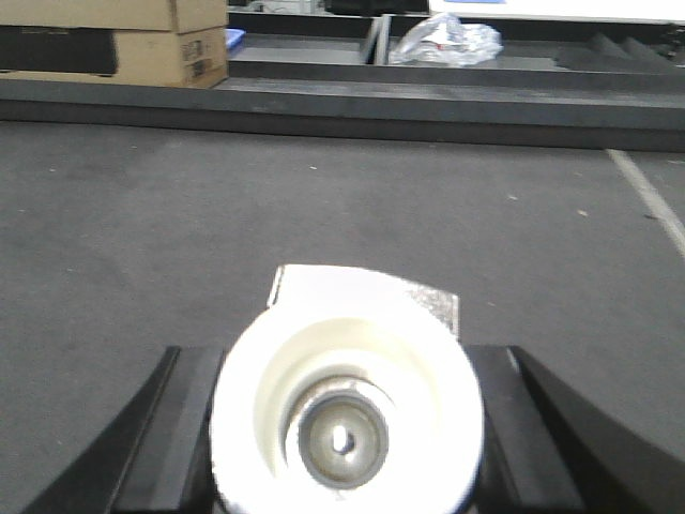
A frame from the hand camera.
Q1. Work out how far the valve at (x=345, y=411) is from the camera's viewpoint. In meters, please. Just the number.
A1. 0.103

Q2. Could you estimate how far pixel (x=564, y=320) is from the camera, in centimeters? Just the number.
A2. 58.7

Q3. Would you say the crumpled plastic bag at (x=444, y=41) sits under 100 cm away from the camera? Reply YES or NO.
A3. NO

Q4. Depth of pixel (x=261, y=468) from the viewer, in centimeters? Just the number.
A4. 8.5

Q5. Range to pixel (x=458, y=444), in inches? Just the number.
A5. 3.3

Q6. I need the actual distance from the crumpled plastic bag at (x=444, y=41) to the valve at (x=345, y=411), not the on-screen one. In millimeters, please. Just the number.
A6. 1654

